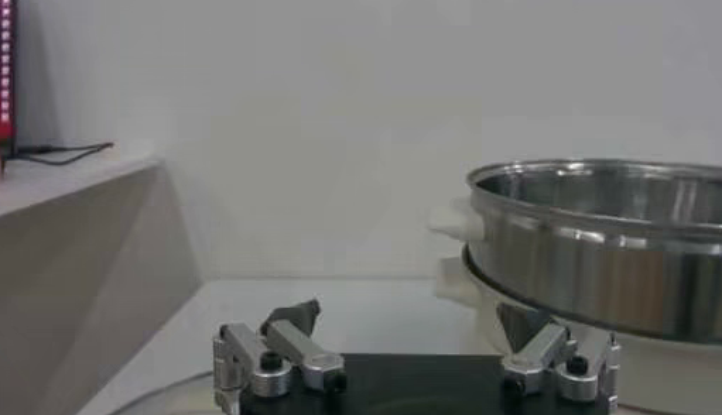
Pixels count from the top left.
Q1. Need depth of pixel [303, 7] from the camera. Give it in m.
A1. 0.674 m

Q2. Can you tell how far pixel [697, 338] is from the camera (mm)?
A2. 265 mm

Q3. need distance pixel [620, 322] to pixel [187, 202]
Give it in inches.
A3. 25.6 in

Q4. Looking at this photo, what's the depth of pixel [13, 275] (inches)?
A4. 32.0 in

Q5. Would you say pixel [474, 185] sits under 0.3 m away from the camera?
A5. no

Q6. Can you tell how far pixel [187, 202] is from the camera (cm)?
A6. 75.7 cm

